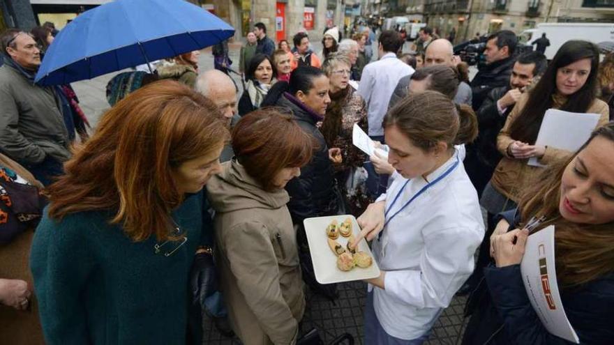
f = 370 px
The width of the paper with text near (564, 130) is 19.5cm.
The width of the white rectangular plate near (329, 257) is 20.3cm.
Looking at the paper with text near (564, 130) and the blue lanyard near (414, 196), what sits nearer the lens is the blue lanyard.
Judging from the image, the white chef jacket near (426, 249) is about 57.9cm long.
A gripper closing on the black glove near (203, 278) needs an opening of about 8.7cm.
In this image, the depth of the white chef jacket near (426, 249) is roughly 107.8cm.
